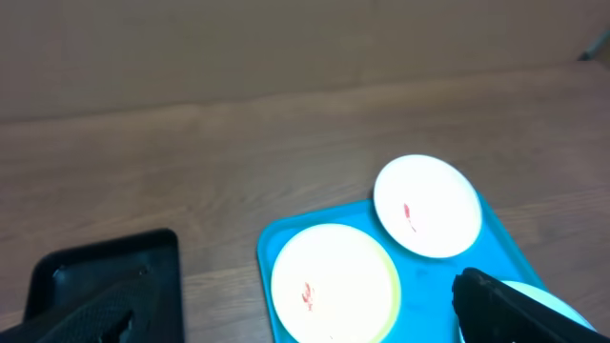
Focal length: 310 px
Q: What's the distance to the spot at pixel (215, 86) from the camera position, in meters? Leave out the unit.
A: 0.653
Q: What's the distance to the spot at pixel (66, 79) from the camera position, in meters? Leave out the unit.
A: 0.566
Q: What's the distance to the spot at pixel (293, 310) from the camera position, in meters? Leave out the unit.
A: 0.436
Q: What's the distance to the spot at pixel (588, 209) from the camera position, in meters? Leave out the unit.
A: 0.587
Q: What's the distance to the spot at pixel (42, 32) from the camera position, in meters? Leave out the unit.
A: 0.498
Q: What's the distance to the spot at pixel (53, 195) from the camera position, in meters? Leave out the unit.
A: 0.515
